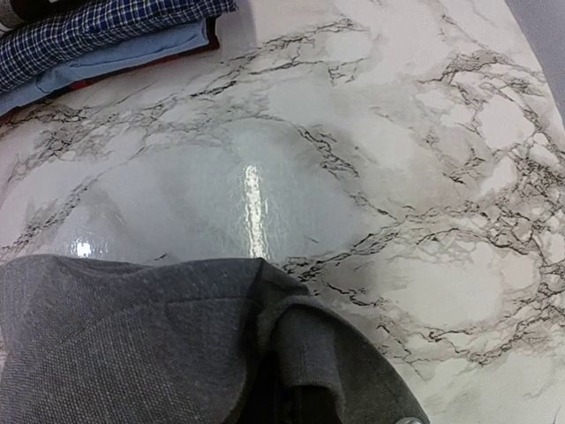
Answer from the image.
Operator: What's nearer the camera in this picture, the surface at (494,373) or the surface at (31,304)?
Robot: surface at (31,304)
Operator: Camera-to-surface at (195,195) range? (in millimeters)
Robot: 169
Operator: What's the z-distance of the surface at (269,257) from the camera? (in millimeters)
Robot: 162
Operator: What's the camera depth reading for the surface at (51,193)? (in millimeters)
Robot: 176
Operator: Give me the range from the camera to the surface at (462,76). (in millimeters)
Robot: 174
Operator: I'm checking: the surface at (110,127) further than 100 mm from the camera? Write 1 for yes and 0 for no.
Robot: 1
